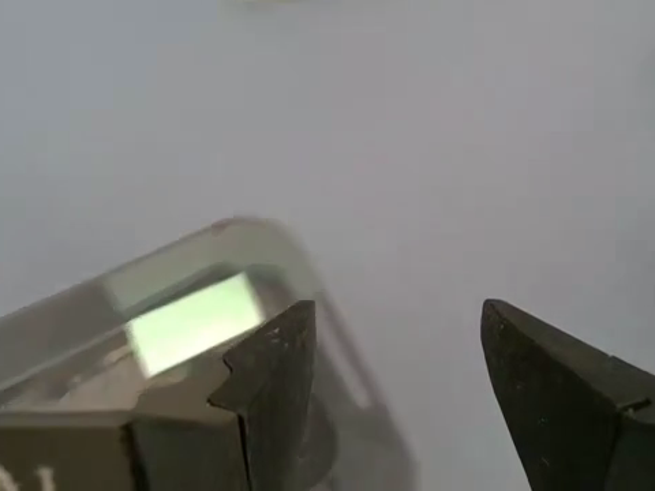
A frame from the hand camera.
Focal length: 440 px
distance camera to the spot at (x=486, y=175)	12.5 in
the spot at (x=627, y=232) depth (from camera)	13.3 in
far object the spot at (x=541, y=259) vs the spot at (x=49, y=116)	the spot at (x=541, y=259)
the spot at (x=146, y=66) distance to camera	10.8 in
depth to the spot at (x=395, y=284)	11.0 in
depth reading for the spot at (x=277, y=197)	10.8 in
